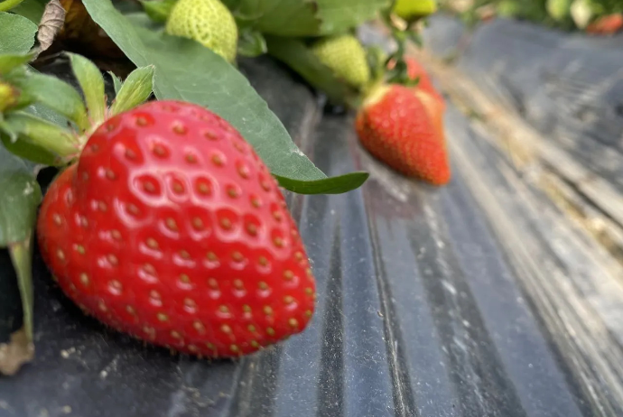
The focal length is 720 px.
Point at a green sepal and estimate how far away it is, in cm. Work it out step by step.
Location: (90, 88)
Opposite edges: (79, 55), (101, 122)
Span in the image = sqrt((101 - 79)^2 + (122 - 55)^2) = 71 px
True span ≈ 1.2 cm
Depth = focal length * true span / span in the image = 720 * 1.2 / 71 = 12.2 cm
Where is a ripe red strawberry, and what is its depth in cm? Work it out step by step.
Location: (179, 234)
Opposite edges: (79, 161), (303, 326)
Span in the image = sqrt((303 - 79)^2 + (326 - 161)^2) = 278 px
True span ≈ 4.4 cm
Depth = focal length * true span / span in the image = 720 * 4.4 / 278 = 11.4 cm
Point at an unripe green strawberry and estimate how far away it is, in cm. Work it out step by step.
Location: (344, 59)
Opposite edges: (320, 40), (368, 80)
Span in the image = sqrt((368 - 320)^2 + (80 - 40)^2) = 62 px
True span ≈ 2.2 cm
Depth = focal length * true span / span in the image = 720 * 2.2 / 62 = 25.5 cm
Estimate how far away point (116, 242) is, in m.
0.112
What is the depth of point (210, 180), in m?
0.113
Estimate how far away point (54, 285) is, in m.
0.122
